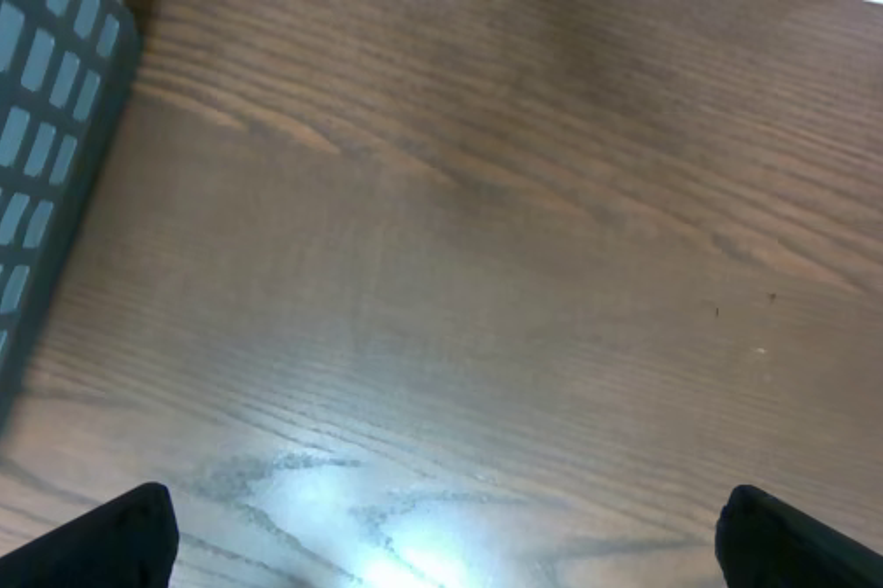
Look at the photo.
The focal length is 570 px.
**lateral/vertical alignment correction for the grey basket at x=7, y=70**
185 mm left, 61 mm up

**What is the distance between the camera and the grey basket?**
237 mm

